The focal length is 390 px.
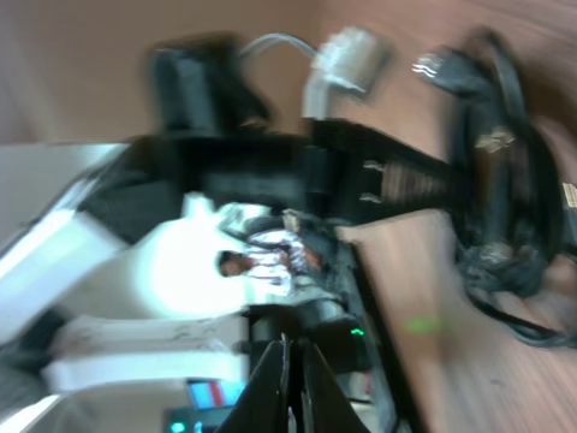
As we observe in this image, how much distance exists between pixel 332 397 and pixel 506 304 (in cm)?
20.3

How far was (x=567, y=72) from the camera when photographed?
0.168 meters

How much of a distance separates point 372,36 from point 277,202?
4.99 inches

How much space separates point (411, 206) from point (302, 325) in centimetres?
24.9

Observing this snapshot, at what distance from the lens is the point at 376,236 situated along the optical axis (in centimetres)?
45.8

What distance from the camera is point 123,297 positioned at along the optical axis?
320.6 centimetres

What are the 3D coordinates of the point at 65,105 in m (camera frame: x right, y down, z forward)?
(-0.472, -0.236, 0.825)

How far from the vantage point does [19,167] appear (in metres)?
2.509

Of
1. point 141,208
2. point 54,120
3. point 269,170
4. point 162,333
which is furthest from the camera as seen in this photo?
point 54,120

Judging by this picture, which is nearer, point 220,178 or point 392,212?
point 392,212

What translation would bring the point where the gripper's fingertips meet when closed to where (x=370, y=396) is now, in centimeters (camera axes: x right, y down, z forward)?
(8.6, 15.5, 31.3)

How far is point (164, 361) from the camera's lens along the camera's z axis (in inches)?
15.57

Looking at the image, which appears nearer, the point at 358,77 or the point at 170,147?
the point at 358,77

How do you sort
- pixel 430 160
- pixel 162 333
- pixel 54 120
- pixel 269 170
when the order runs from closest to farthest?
pixel 430 160
pixel 269 170
pixel 162 333
pixel 54 120

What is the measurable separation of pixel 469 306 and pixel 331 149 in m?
0.145

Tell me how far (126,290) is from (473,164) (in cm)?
332.3

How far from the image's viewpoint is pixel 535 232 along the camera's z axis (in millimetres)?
167

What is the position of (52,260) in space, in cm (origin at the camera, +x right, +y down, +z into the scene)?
(-19.1, 3.6, 31.7)

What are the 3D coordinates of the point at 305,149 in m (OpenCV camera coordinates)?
(0.011, -0.042, 0.244)

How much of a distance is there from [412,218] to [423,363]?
5.28 inches

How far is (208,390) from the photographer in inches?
68.26

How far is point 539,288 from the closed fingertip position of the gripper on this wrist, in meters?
0.155

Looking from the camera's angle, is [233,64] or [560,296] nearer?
[560,296]

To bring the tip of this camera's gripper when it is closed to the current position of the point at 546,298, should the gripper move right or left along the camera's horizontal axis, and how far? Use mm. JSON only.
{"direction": "right", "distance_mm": 129}

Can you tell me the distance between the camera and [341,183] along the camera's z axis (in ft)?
0.819

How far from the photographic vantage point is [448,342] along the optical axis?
11.90 inches

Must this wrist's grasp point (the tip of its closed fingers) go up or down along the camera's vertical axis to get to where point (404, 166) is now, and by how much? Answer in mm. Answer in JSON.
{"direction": "up", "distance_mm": 66}
